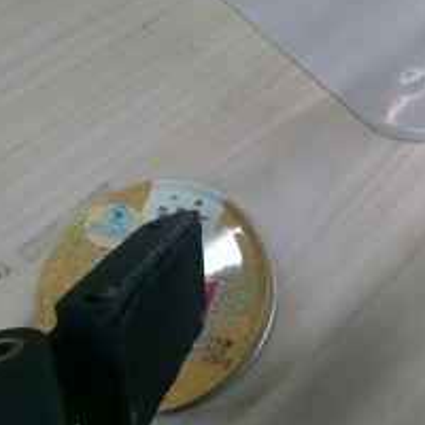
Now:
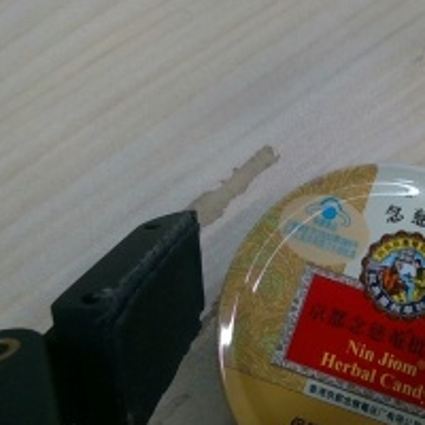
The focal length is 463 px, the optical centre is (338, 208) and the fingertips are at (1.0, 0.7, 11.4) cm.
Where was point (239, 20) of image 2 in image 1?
[90, 98]
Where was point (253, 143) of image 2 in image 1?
[95, 182]
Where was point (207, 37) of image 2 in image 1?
[66, 112]
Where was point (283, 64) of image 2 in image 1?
[120, 126]
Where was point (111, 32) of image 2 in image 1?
out of view
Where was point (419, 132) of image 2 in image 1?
[214, 164]
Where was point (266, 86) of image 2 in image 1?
[107, 141]
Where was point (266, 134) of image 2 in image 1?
[105, 175]
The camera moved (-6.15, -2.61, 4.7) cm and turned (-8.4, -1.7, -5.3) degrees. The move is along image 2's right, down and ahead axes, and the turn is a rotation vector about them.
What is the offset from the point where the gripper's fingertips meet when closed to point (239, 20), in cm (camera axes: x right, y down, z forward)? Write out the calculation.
In image 1: (90, 98)
Lens distortion: small
Without the rotation = (90, 98) rotated by (8.4, 1.7, 5.3) degrees = (110, 2)
Disparity in x = 110 - 239 = -129 px
Pixels from centre = 110 - 338 = -228 px
Depth = (focal length × move right - pixels from centre × move ahead) / disparity = (463 × (-6.15) - (-228) × 4.7) / (-129) = (-2847.45 - (-1071.6)) / (-129) = -1775.85 / (-129) = 13.8 cm
Right of the camera = (x - centre x) × depth / focal length = (239 - 338) × 13.8 / 463 = -3.0 cm
Down from the camera = (y - centre y) × depth / focal length = (20 - 208) × 13.8 / 463 = -5.6 cm
From the fingertips = (right, down, depth) - fingertips = (-3.0, -5.6, 13.8) - (1.0, 0.7, 11.4) = (-4.0, -6.3, 2.4) cm
Between the fingers? no
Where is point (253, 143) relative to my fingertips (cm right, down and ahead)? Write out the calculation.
In image 1: (95, 182)
Lens distortion: small
Without the rotation = (95, 182) rotated by (8.4, 1.7, 5.3) degrees = (114, 92)
Disparity in x = 114 - 253 = -139 px
Pixels from centre = 114 - 338 = -224 px
Depth = (focal length × move right - pixels from centre × move ahead) / disparity = (463 × (-6.15) - (-224) × 4.7) / (-139) = (-2847.45 - (-1052.8)) / (-139) = -1794.65 / (-139) = 12.9 cm
Right of the camera = (x - centre x) × depth / focal length = (253 - 338) × 12.9 / 463 = -2.4 cm
Down from the camera = (y - centre y) × depth / focal length = (143 - 208) × 12.9 / 463 = -1.8 cm
From the fingertips = (right, down, depth) - fingertips = (-2.4, -1.8, 12.9) - (1.0, 0.7, 11.4) = (-3.4, -2.5, 1.5) cm
Between the fingers? no
